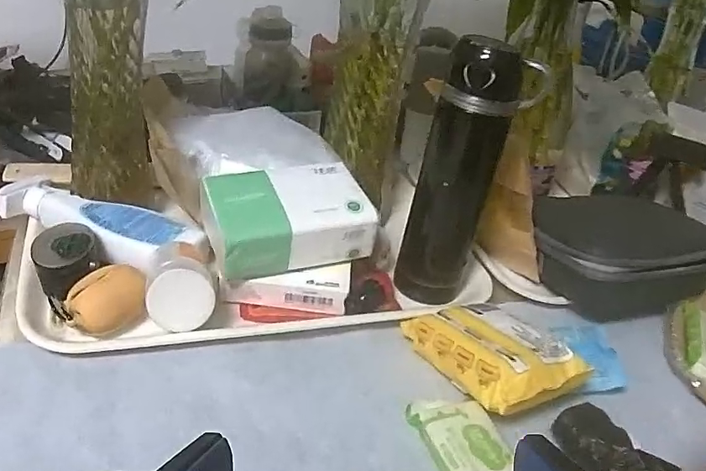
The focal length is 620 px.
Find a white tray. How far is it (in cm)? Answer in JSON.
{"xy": [44, 323], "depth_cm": 45.2}
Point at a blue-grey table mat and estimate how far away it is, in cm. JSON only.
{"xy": [212, 416], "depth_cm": 42.8}
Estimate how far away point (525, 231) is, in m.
0.60
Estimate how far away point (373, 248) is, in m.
0.54
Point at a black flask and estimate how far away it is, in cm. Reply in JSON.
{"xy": [460, 172], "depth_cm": 51.0}
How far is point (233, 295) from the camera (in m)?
0.52
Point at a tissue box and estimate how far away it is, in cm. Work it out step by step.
Pixel: (288, 222)
Opposite edges: (205, 230), (375, 210)
Apparent size = √((375 - 205)² + (230 - 210)²) = 171 px
Physical size ≈ 14.2 cm
Distance from the camera = focal length · physical size / apparent size = 620 · 14.2 / 171 = 51.5 cm
